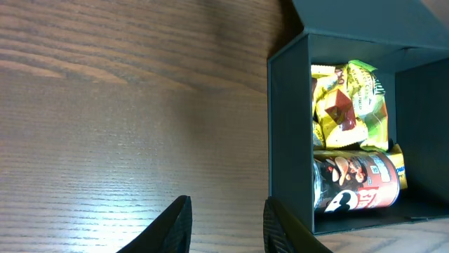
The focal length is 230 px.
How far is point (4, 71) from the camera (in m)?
0.213
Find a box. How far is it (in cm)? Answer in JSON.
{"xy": [386, 32], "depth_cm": 23.4}
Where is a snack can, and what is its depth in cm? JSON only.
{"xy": [356, 183], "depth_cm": 21.8}
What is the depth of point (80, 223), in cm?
22.2
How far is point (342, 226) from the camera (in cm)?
21.6
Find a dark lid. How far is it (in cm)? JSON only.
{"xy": [405, 23], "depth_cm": 25.4}
